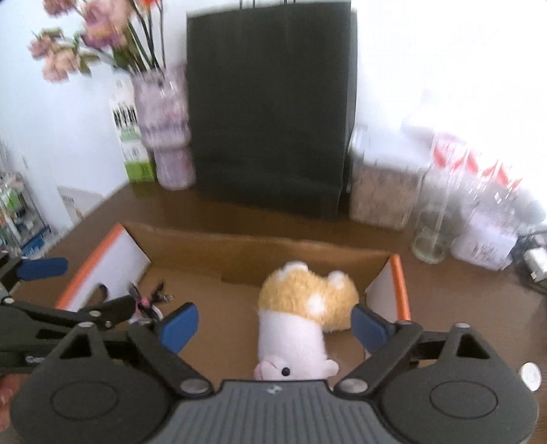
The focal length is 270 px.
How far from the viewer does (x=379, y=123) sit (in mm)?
412

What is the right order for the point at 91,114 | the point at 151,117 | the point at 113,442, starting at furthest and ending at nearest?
1. the point at 91,114
2. the point at 151,117
3. the point at 113,442

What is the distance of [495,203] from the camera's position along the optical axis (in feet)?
1.098

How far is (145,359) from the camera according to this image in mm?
62

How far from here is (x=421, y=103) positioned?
0.359 m

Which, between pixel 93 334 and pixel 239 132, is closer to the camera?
pixel 93 334

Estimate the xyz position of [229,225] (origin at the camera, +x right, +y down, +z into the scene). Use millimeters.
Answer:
(-69, 6, 421)

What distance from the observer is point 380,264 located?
264 millimetres

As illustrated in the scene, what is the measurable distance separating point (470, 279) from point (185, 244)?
1.288ft

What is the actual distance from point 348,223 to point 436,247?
14.3 centimetres

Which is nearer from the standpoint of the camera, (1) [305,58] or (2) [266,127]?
(1) [305,58]

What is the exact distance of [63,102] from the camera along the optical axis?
64.7 cm

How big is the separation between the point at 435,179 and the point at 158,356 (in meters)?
0.405

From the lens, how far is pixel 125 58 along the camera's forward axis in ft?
1.186

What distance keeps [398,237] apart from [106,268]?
407mm

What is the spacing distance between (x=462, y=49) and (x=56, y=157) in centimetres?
133.1

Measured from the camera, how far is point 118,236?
299mm

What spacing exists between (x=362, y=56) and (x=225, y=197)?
0.337m

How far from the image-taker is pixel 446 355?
5.9 centimetres

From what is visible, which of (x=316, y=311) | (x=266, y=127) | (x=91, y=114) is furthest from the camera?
(x=91, y=114)

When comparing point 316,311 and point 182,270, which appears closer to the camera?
point 316,311

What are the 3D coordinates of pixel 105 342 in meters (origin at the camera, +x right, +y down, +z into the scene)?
(-0.056, 0.039, 0.070)

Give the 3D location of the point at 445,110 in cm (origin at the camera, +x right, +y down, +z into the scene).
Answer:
(26.5, -17.9, 33.1)
